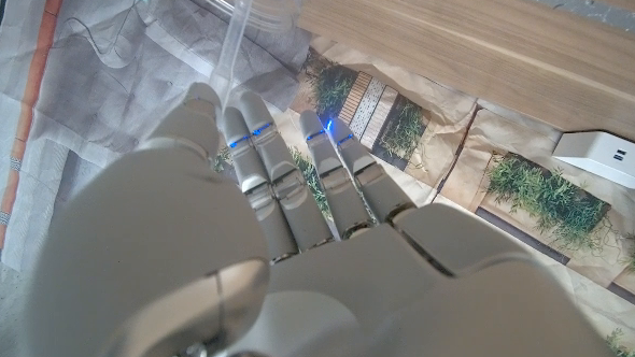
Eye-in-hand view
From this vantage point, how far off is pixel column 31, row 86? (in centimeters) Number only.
61.1
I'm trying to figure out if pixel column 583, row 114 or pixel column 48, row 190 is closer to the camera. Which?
pixel column 583, row 114
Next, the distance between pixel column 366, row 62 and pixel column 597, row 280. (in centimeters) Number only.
58.5
